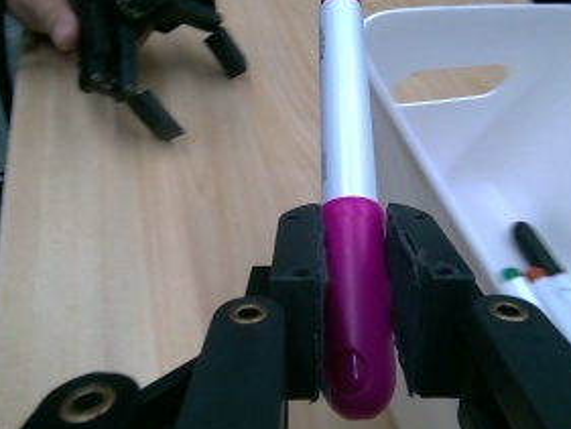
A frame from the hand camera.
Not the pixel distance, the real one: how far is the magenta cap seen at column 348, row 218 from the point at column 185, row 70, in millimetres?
The distance is about 338 mm.
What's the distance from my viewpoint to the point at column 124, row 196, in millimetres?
It's about 309 mm away.
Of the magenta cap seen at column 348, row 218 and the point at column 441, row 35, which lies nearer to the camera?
The magenta cap seen at column 348, row 218, it seems.
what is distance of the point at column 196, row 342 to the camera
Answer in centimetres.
25.5 cm from the camera.
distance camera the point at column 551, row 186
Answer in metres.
That's 0.298 m.
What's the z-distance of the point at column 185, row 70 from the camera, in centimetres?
39.6 cm from the camera.
